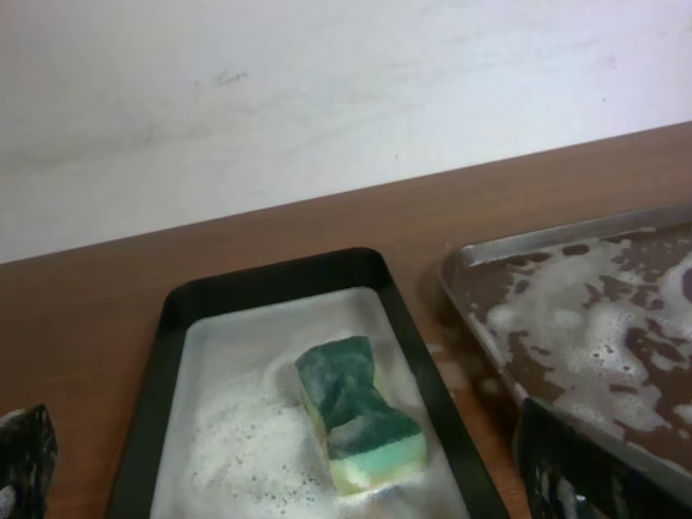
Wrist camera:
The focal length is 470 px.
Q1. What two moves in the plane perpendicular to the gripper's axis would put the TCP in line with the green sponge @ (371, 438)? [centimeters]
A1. right: 4.5 cm; down: 12.1 cm

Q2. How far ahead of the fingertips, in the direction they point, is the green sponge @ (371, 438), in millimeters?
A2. 110 mm

